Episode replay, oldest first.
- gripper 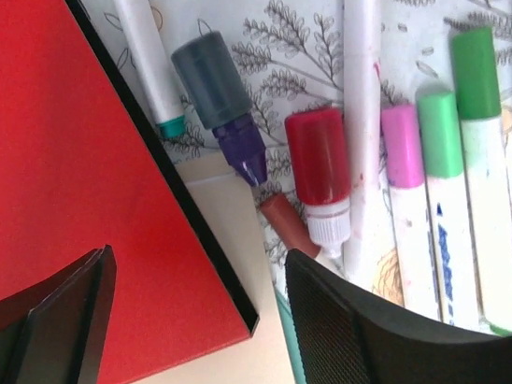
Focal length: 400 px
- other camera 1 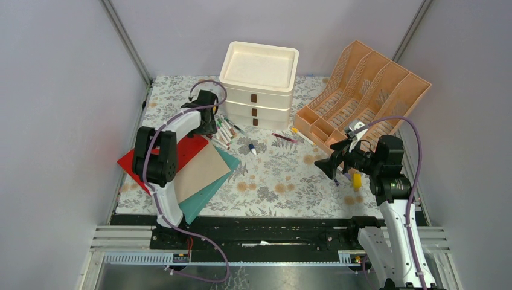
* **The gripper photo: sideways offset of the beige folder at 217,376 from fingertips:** right: 8 millimetres
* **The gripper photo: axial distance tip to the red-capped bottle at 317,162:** 23 millimetres
